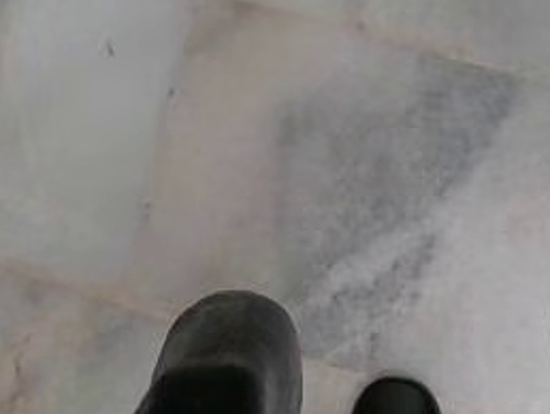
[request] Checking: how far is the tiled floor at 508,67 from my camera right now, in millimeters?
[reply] That's 658 millimeters.
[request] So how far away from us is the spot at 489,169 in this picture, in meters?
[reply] The spot at 489,169 sits about 0.649 meters away.
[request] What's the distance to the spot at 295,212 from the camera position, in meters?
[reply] It's 0.668 meters away.
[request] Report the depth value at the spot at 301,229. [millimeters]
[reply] About 665 millimeters.
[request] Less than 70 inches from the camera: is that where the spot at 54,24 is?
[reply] yes
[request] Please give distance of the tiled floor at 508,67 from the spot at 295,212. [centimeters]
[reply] I'd say 19.7 centimeters.
